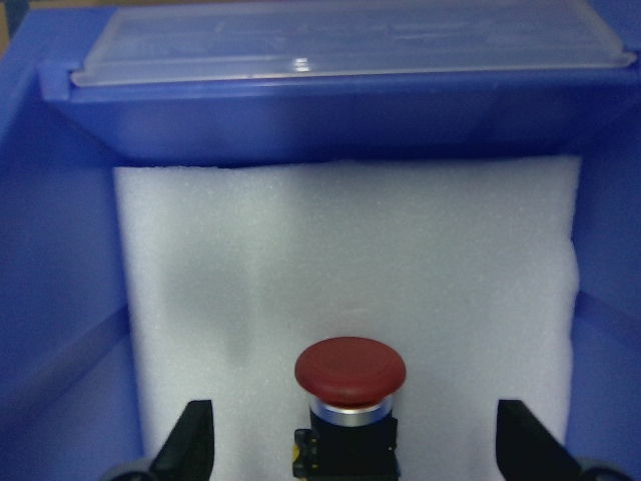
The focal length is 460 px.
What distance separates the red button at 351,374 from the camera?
154 millimeters

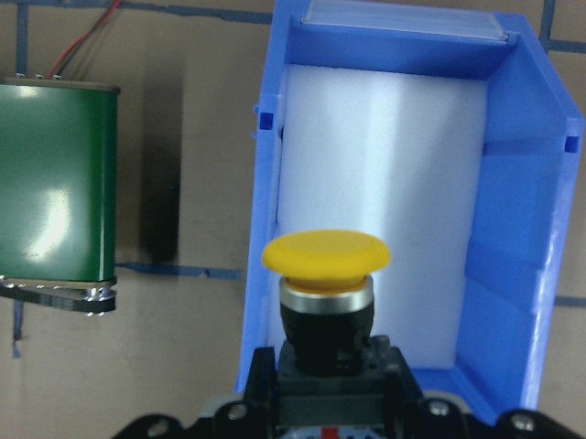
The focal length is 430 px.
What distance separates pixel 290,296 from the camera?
139 millimeters

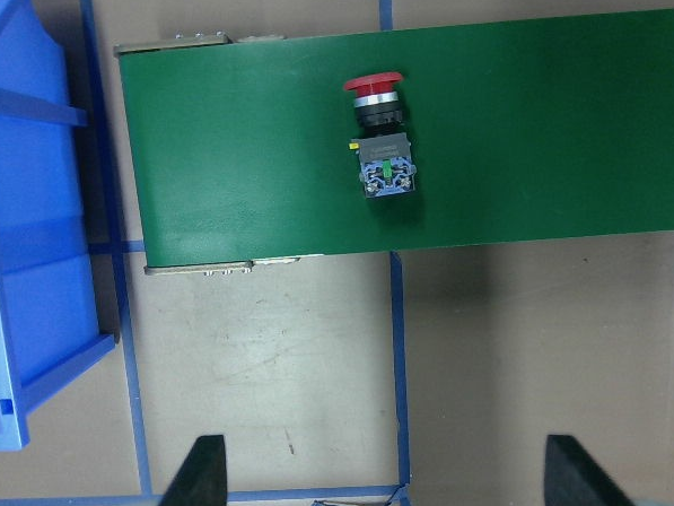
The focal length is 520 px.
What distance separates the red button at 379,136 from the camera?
357 millimeters

